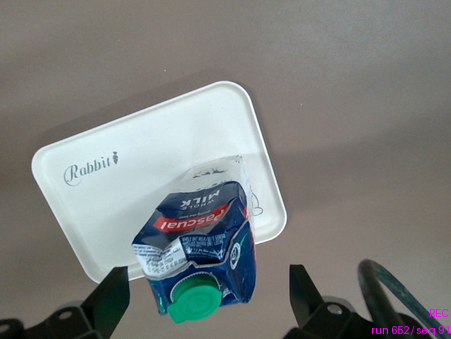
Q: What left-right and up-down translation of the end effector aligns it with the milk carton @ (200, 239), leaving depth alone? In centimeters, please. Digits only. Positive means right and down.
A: (-0.4, -2.3)
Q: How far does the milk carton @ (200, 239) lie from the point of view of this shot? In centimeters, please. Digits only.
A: 15.0
